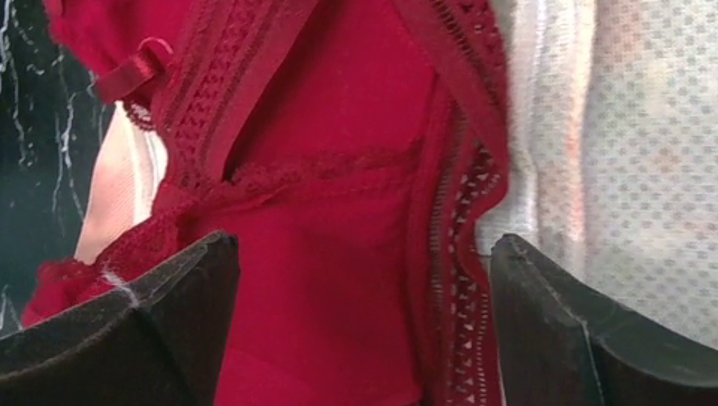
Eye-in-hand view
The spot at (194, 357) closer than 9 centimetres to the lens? Nope
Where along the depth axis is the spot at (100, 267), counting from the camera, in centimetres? That's 21.0 centimetres.
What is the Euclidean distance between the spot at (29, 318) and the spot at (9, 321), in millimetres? 169 millimetres or so.
